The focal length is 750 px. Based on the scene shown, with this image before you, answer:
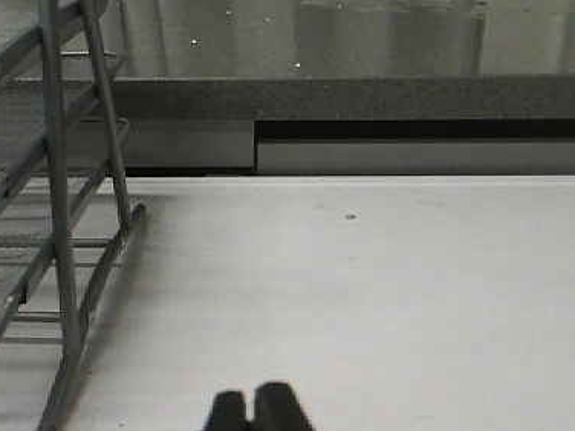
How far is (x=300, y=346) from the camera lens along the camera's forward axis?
45.9cm

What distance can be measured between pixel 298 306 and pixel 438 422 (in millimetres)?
135

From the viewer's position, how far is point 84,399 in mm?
411

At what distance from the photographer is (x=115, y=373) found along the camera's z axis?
0.431m

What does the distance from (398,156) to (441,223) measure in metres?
0.110

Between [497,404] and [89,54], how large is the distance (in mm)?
328

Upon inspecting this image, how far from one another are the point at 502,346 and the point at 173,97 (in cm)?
36.2

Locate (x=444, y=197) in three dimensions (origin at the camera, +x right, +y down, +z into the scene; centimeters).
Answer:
(13.5, -1.5, 66.0)

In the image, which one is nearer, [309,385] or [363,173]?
[309,385]

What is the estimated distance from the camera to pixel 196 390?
419 mm

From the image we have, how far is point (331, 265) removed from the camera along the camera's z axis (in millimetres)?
553

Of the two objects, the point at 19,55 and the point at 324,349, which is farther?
the point at 324,349

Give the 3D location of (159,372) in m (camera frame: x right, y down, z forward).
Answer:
(-0.074, 0.091, 0.433)

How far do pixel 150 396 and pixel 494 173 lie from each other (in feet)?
1.381

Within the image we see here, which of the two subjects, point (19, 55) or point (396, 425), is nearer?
point (19, 55)

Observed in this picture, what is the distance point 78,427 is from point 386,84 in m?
0.402

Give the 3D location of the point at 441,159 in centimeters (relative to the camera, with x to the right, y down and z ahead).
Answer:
(14.0, -5.1, 70.3)

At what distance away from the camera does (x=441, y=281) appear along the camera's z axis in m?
0.530

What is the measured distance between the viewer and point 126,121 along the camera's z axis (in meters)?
0.624

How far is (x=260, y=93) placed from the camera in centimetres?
66.7

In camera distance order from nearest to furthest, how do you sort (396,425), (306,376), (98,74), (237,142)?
(396,425) → (306,376) → (98,74) → (237,142)

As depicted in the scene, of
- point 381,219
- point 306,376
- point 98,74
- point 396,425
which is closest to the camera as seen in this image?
point 396,425

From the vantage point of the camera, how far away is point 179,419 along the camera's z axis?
39.6 centimetres
